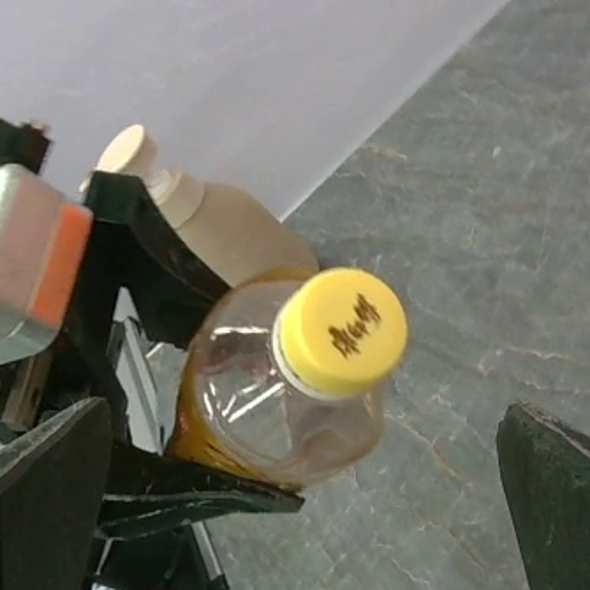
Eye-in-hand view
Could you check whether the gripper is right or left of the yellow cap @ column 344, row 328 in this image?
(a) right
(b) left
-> b
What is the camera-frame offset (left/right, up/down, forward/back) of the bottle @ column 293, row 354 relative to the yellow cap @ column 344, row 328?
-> 0.012m to the left, then 0.006m down, then 0.002m back
